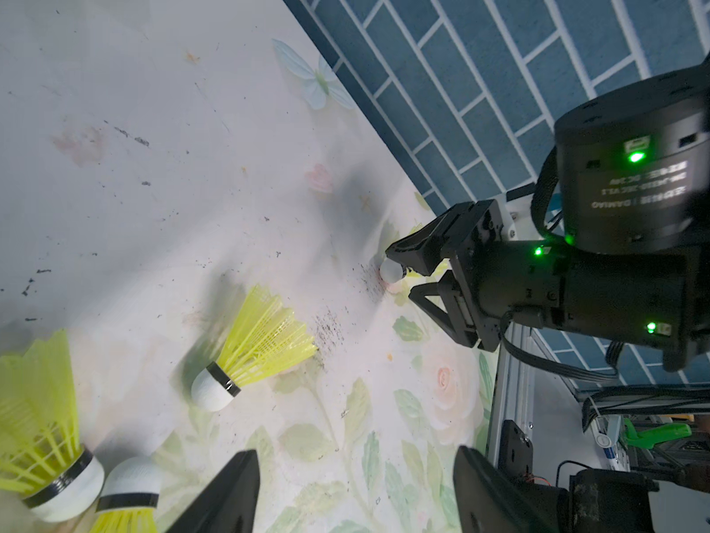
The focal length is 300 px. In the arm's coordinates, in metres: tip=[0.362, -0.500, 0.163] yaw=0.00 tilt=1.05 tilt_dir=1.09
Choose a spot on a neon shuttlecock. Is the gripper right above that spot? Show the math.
Neon shuttlecock: at (11, 445)
Where the gripper would land: (218, 438)
Error right in the picture ≈ -0.093 m
Error up in the picture ≈ 0.001 m
Picture right, in the arm's axes = (cos(yaw), sin(yaw)) = (cos(0.00), sin(0.00)) = (1.000, 0.000)
Picture up, in the arm's axes = (-sin(yaw), cos(yaw)) = (0.000, 1.000)
Move = error right × picture right + error up × picture up = -0.093 × (1.000, 0.000) + 0.001 × (0.000, 1.000) = (-0.093, 0.001) m
New position = tip + move = (0.362, -0.500) + (-0.093, 0.001) = (0.269, -0.499) m
Distance to move = √((-0.093)² + 0.001²) = 0.093 m
Lined up (within 0.02 m)? 0.093 ≥ 0.02, so no
